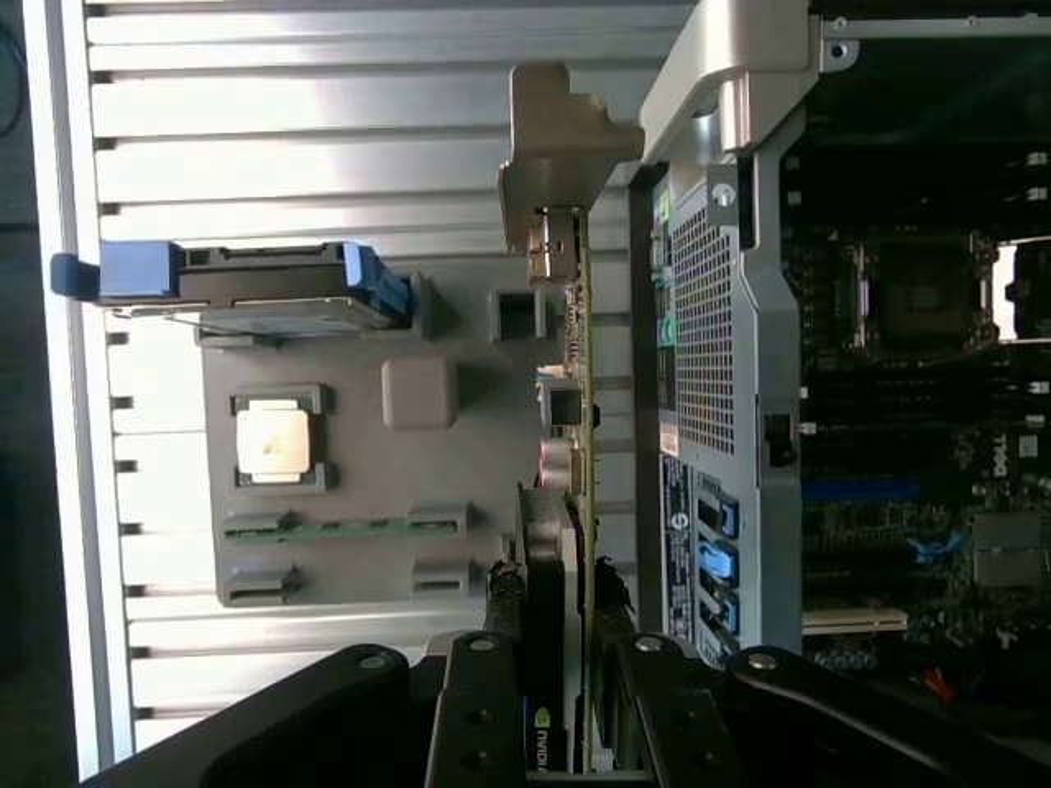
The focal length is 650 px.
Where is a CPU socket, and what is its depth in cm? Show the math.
Location: (925, 286)
Edge pixels: (858, 295), (991, 295)
Size in the image = 991 − 858 = 133 px
Real size ≈ 8.3 cm
Distance = focal length × real size / size in the image = 650 × 8.3 / 133 = 40.6 cm
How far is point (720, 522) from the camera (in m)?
0.282
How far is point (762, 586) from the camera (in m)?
0.245
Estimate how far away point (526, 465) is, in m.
0.406
